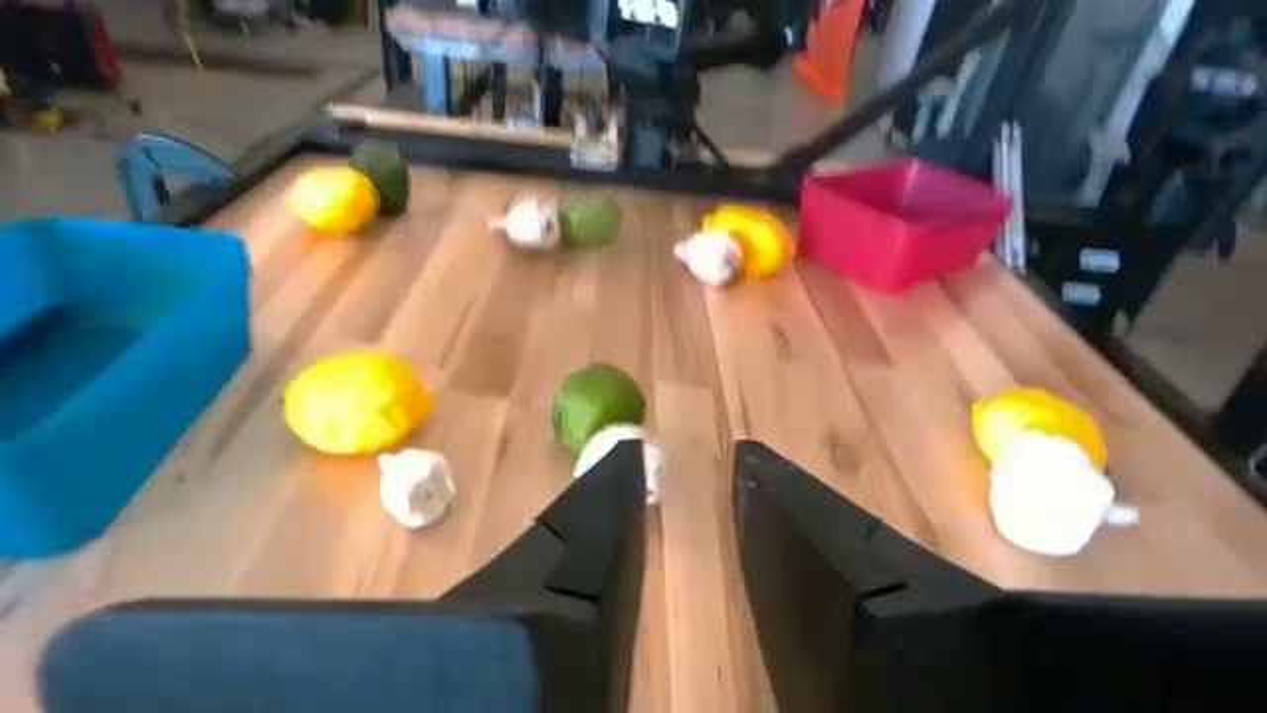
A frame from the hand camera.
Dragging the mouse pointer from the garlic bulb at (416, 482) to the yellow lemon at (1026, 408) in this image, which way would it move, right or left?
right
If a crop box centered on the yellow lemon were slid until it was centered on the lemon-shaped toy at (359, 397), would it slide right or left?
left
